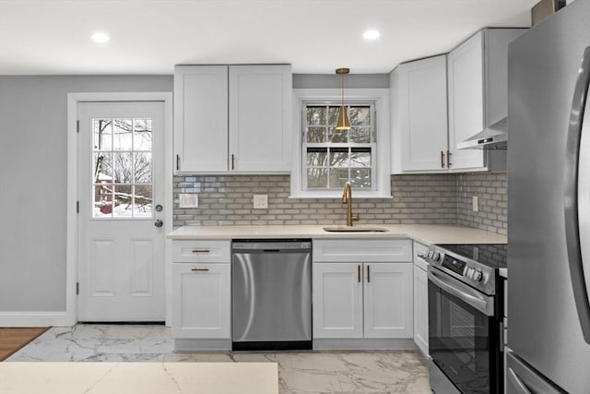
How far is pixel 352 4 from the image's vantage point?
8.50ft

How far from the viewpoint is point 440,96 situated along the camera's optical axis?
3.54m

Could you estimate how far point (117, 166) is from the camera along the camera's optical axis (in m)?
4.20

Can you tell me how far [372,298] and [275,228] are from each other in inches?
39.3

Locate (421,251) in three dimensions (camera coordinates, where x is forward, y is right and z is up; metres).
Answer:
(3.25, 0.90, -0.39)

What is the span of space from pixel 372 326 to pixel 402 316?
0.77 ft

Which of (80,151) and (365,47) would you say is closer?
(365,47)

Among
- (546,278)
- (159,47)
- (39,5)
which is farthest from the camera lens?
(159,47)

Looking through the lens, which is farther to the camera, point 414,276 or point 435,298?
point 414,276

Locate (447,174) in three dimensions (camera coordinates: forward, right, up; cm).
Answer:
(414, 138, 20)

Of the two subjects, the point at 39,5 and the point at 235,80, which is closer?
the point at 39,5

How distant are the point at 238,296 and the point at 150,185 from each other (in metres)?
1.43

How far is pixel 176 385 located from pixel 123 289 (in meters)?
3.53

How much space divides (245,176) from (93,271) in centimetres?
164

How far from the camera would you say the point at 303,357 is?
3.40m

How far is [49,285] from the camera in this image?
4.16 meters

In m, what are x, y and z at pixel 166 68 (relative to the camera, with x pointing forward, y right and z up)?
(3.92, -1.10, 1.09)

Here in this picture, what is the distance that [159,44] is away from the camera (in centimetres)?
329

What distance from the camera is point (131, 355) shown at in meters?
3.42

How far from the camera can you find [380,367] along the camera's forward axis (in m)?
3.21

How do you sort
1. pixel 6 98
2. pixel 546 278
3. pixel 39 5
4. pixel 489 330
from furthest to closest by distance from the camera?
pixel 6 98 → pixel 39 5 → pixel 489 330 → pixel 546 278

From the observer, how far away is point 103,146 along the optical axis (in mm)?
4215

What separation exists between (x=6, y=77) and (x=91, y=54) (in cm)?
120
